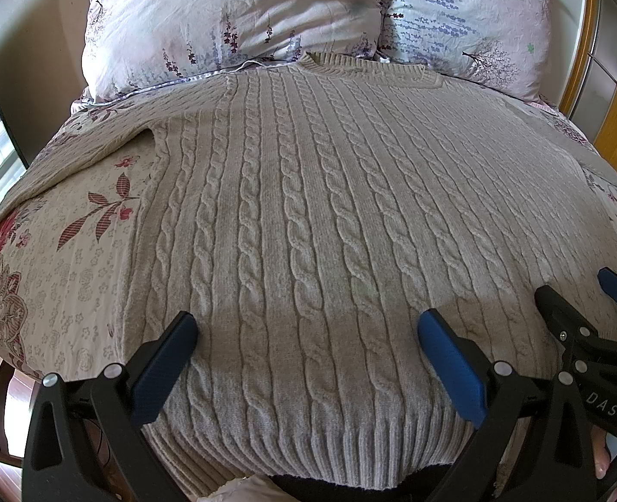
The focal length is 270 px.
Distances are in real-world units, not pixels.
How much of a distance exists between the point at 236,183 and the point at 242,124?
0.082 meters

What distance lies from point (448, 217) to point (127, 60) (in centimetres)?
46.9

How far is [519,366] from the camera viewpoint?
8.8 cm

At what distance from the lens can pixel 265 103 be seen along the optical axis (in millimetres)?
234

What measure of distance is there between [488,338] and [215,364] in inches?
4.86

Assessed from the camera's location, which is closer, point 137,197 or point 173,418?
point 173,418

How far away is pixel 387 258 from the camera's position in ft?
0.416

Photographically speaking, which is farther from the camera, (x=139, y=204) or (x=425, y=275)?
(x=139, y=204)

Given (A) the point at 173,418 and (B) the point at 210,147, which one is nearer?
(A) the point at 173,418

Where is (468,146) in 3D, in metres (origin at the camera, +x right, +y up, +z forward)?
(0.145, 0.093, 0.195)

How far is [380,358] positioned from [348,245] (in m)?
0.057

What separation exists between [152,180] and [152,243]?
0.195ft

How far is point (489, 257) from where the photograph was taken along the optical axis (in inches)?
4.90

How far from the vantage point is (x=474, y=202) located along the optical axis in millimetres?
150

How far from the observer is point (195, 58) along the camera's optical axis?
28.7 centimetres

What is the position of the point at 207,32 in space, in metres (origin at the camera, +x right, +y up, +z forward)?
(-0.142, 0.303, 0.256)

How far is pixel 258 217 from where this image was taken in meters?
0.143

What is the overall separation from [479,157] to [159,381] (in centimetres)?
26.2

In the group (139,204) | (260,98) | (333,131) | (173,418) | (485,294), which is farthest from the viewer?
(260,98)

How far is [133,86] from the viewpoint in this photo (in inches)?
11.83

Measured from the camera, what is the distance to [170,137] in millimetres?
188

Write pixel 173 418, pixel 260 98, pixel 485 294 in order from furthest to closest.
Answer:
pixel 260 98 > pixel 485 294 > pixel 173 418

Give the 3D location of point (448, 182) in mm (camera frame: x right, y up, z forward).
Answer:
(97, 46, 161)
